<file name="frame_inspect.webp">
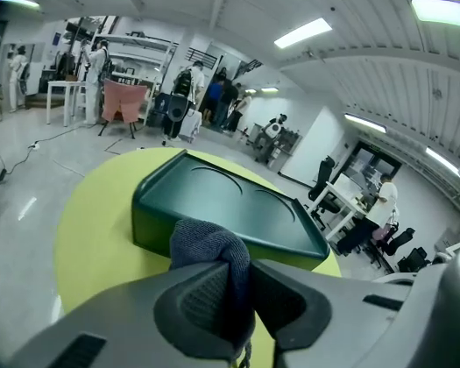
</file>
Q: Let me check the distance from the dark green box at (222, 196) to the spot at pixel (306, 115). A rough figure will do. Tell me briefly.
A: roughly 4.5m
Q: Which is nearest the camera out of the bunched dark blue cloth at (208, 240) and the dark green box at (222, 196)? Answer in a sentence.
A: The bunched dark blue cloth is closest.
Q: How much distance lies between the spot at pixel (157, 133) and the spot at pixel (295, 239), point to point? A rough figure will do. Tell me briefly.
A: Close to 3.1m.
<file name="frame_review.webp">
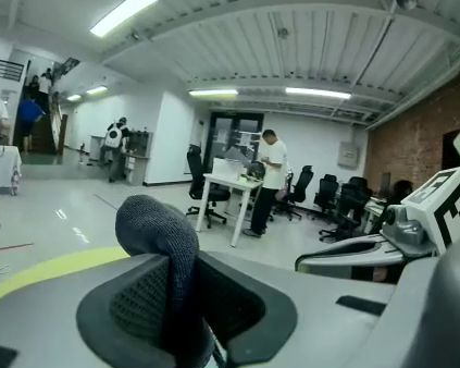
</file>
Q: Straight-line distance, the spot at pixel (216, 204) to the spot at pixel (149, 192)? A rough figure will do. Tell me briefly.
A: 1.5m or so.
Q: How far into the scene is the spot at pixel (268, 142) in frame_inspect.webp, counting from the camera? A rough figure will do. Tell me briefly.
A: About 3.8m from the camera.
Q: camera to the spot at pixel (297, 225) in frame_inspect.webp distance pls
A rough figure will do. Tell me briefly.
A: 0.2m from the camera.
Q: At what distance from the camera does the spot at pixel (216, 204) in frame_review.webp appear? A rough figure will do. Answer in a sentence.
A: I'd say 3.5m.
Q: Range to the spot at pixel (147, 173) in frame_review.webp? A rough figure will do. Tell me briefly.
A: Maybe 3.5m.
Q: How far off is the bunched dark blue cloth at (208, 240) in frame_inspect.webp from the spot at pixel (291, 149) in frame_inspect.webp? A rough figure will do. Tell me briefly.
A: Straight line: 4.1m.
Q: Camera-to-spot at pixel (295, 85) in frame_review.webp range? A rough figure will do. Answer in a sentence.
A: I'd say 3.2m.
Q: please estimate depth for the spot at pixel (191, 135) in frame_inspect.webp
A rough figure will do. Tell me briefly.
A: Close to 2.8m.
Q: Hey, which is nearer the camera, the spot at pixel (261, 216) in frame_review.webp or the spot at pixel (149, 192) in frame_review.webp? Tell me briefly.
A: The spot at pixel (261, 216) in frame_review.webp, it seems.
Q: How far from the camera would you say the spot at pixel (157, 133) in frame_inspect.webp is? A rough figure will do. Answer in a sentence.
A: It's about 2.6m away.
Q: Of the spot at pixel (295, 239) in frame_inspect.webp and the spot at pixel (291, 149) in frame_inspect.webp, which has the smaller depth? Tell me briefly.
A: Going with the spot at pixel (295, 239) in frame_inspect.webp.
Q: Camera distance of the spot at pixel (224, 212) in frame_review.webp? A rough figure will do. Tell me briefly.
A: Around 3.1m.
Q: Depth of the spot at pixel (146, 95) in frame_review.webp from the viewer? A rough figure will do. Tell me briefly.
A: Estimated at 3.5m.
